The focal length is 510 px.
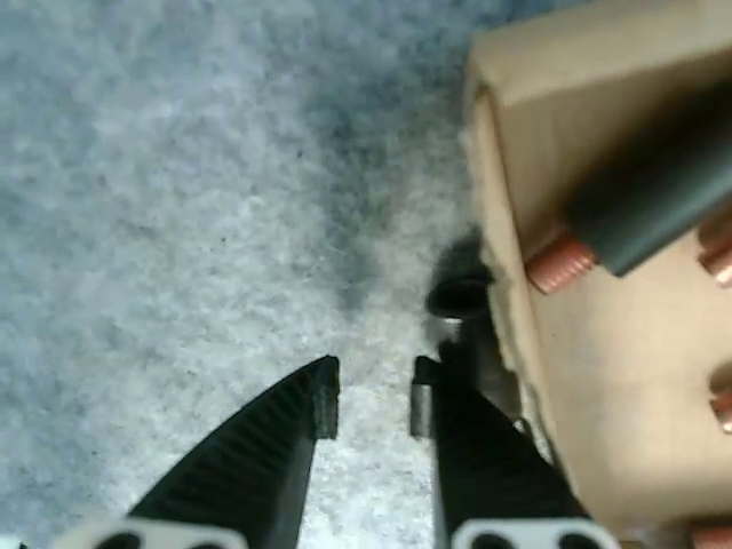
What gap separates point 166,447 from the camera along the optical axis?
0.16 m

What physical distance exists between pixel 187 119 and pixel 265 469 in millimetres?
75

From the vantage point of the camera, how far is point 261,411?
0.339ft

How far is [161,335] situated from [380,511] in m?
0.09

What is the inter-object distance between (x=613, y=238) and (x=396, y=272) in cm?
4.9

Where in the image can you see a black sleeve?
(459, 299)

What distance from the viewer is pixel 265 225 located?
0.12 metres

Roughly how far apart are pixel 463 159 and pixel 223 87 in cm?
5.3

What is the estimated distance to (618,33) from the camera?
9.3 centimetres

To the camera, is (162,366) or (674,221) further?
(162,366)

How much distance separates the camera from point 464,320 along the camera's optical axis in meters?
0.11

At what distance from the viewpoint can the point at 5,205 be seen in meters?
0.13

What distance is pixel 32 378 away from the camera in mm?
156

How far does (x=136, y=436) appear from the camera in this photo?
0.16m

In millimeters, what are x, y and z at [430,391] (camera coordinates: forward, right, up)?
(114, 11, -26)

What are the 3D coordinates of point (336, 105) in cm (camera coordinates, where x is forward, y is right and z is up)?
(10.7, -0.9, 3.5)

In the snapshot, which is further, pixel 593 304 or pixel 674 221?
pixel 593 304
